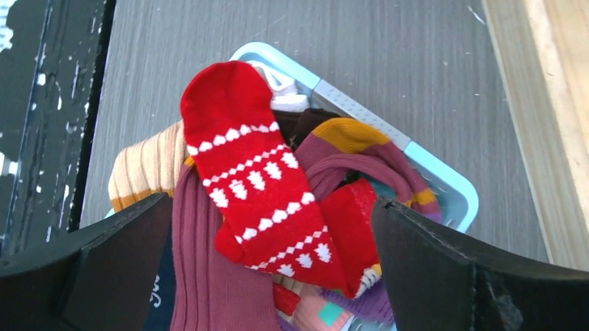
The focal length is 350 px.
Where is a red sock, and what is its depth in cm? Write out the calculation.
Pixel: (272, 236)
Opposite edges: (204, 69), (287, 275)
Size in pixels = sqrt((287 - 204)**2 + (275 - 69)**2) = 222 px
Physical size ~ 14.7 cm
Depth = focal length * physical size / size in pixels = 350 * 14.7 / 222 = 23.2 cm
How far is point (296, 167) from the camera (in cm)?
24.9
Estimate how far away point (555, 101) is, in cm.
28.1
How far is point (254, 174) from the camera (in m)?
0.244
